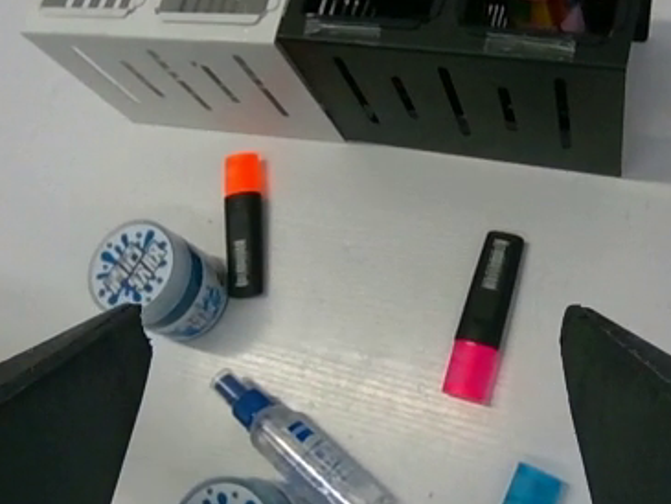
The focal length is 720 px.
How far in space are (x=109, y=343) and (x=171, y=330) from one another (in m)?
0.351

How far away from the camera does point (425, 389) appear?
44.0cm

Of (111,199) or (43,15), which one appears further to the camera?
(111,199)

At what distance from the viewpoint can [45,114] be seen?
0.621 m

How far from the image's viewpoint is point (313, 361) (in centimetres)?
47.0

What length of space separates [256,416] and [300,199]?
15.3 centimetres

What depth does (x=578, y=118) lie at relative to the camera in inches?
14.99

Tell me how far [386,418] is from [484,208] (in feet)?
0.479

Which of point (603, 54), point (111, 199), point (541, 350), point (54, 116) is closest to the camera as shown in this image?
point (603, 54)

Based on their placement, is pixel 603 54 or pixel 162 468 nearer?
pixel 603 54

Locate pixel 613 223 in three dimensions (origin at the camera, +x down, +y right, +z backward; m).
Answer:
(-0.017, 0.170, -0.432)

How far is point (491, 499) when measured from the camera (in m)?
0.408

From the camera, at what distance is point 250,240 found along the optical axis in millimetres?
500

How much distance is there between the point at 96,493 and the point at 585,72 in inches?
11.53

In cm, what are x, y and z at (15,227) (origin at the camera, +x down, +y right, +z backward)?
(-2.0, -25.6, -59.2)

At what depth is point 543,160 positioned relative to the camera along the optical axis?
449mm

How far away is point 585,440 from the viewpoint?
0.129m

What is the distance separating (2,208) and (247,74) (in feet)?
0.912

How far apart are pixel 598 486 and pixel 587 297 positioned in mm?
320

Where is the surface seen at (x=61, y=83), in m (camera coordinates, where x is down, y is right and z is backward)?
(-0.144, -0.234, -0.626)

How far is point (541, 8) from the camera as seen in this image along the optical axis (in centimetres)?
37.5

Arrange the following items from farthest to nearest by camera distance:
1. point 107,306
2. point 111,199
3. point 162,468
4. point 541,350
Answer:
1. point 111,199
2. point 162,468
3. point 107,306
4. point 541,350

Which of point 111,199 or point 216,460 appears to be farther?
point 111,199
